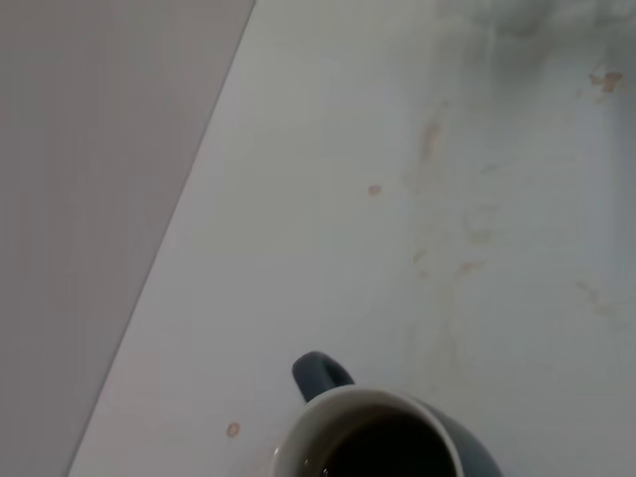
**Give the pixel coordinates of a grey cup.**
(383, 437)

